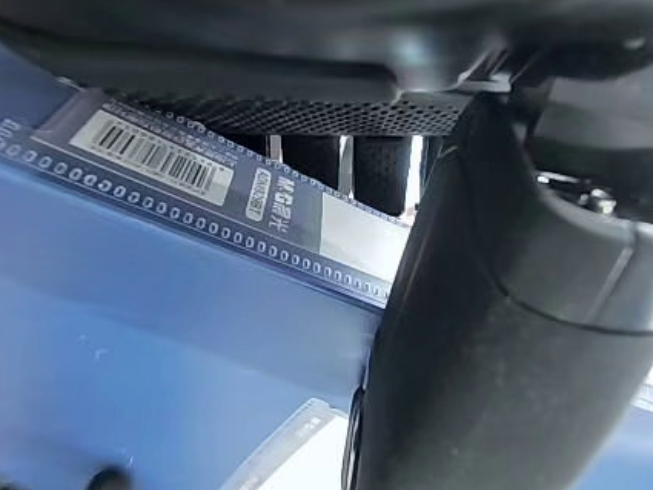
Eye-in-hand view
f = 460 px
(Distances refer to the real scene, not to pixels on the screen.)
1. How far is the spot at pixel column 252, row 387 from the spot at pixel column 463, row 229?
Approximately 7.9 cm
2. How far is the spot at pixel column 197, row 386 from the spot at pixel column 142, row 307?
Approximately 2.8 cm
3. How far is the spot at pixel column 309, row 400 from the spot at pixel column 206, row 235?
Approximately 5.0 cm
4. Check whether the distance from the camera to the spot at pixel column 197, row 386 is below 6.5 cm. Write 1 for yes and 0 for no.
0
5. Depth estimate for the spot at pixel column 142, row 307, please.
Approximately 11.0 cm
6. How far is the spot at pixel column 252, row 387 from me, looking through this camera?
Approximately 12.0 cm
